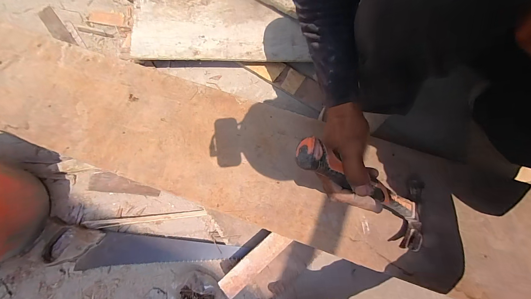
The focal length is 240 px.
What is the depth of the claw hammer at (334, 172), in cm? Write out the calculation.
Edges: (297, 144), (421, 242)
True size across the view ≈ 23.2 cm
Size in pixels = sqrt((421 - 297)^2 + (242 - 144)^2) = 158 px
Depth = focal length * true size / size in pixels = 240 * 23.2 / 158 = 35.2 cm
